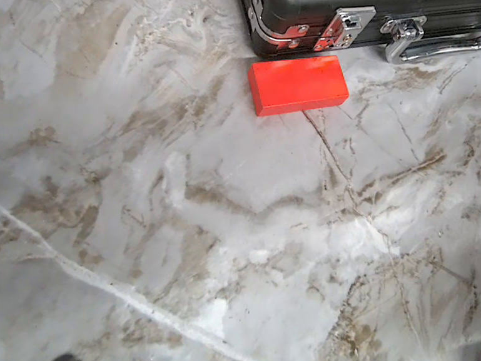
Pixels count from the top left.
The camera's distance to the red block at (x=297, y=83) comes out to 26.7 centimeters.
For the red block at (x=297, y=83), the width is 3.2 centimeters.
